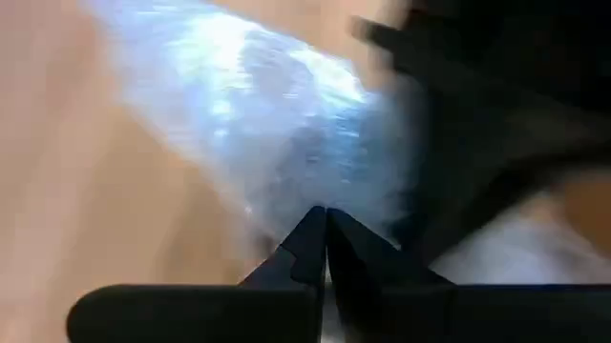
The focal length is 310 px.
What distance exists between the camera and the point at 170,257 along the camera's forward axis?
6.52 inches

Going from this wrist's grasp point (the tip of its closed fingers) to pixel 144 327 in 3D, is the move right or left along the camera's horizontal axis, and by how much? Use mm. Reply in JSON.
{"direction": "left", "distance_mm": 29}

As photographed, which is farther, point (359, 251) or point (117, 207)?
point (117, 207)

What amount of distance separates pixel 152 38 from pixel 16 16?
0.067m

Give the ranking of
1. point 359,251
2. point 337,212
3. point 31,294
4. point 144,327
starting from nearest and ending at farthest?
point 144,327, point 359,251, point 337,212, point 31,294

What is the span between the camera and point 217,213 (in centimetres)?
17.2

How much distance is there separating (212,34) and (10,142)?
11.9cm

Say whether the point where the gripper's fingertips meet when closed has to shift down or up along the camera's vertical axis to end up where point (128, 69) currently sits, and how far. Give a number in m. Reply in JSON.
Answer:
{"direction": "up", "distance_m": 0.077}

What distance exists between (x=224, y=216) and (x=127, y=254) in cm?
5.3

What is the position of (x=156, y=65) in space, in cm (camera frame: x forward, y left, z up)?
(17.5, 8.5, 6.1)

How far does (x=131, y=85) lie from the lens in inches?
6.74

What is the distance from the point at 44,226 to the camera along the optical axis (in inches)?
6.05

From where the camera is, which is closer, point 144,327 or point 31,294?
point 144,327

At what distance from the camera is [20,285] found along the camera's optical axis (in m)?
0.148

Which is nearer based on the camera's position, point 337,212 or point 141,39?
point 337,212

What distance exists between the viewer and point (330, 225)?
0.091 meters

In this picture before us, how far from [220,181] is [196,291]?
142mm

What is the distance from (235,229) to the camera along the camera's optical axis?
17.2 centimetres

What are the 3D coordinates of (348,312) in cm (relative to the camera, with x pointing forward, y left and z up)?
(7.8, -1.1, -3.5)

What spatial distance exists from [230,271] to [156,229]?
0.046 metres

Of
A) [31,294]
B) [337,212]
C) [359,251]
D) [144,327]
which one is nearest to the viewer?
[144,327]

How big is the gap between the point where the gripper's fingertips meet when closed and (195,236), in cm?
9.5

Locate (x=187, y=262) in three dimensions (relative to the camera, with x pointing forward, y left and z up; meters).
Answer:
(0.167, 0.064, -0.049)

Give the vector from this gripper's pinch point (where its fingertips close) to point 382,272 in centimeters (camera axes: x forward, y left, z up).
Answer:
(-4.7, -0.5, -0.2)

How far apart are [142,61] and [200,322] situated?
7.04 inches

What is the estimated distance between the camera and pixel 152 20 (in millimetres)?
177

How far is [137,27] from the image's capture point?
0.175 metres
